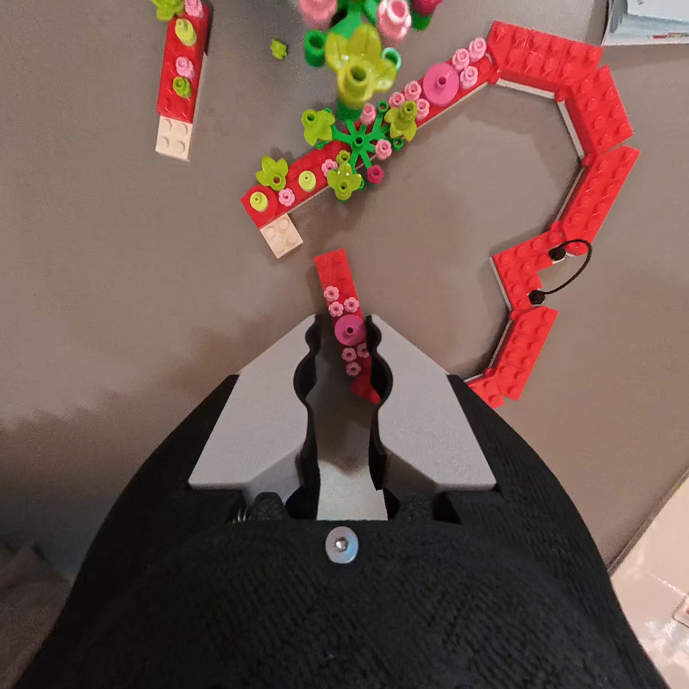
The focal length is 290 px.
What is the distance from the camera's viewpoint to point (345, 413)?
0.164 metres

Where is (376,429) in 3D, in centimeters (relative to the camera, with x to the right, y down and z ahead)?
(0.8, 2.2, 7.6)

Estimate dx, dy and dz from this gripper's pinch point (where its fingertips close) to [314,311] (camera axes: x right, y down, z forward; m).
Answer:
(-0.016, -0.004, 0.003)

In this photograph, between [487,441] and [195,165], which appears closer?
[487,441]

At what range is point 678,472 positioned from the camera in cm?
16.2

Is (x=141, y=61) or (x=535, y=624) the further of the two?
(x=141, y=61)

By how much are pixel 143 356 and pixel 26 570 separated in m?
0.156

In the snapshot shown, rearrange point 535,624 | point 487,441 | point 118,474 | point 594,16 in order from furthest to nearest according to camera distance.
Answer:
point 118,474
point 594,16
point 487,441
point 535,624

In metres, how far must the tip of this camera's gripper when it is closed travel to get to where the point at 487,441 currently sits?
0.096

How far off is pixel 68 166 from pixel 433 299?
0.655 ft

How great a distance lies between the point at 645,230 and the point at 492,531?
0.177 m

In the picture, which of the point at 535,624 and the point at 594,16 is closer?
the point at 535,624

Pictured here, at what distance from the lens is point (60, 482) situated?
17.5 cm

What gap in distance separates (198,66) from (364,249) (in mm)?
112

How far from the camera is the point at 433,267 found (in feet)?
0.494

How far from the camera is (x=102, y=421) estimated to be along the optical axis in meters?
0.168

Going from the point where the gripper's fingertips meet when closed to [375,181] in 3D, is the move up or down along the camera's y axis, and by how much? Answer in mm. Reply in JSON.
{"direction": "up", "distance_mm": 61}

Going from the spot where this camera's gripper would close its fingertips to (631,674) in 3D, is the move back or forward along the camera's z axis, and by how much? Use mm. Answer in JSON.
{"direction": "back", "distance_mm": 113}

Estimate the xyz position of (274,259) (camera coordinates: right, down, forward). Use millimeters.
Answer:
(-37, -45, 152)

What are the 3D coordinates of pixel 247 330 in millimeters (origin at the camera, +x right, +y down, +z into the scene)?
(-53, -8, 158)

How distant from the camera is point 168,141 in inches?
5.56

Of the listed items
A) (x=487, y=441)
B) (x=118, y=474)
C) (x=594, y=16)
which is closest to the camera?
(x=487, y=441)

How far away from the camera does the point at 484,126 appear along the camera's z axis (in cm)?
14.0

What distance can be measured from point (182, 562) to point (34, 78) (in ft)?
0.750

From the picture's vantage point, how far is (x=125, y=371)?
163 mm

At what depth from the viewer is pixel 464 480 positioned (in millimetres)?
64

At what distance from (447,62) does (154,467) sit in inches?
7.51
